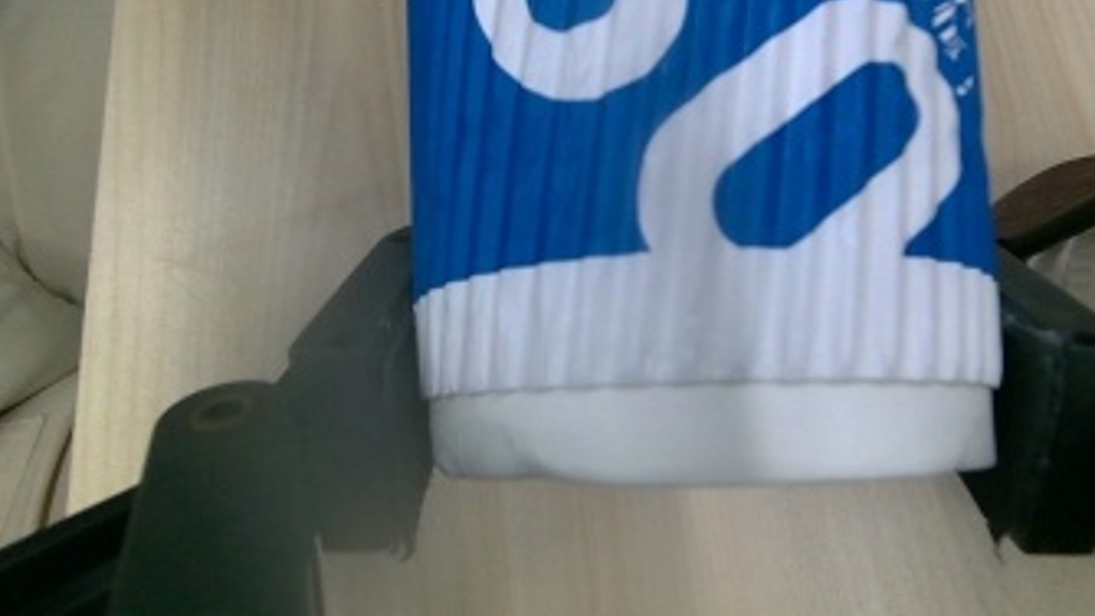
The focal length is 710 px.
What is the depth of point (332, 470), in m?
0.071
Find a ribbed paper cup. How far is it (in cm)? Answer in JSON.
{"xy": [706, 306], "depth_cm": 6.3}
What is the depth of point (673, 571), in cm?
17.5
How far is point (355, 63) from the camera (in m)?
0.212
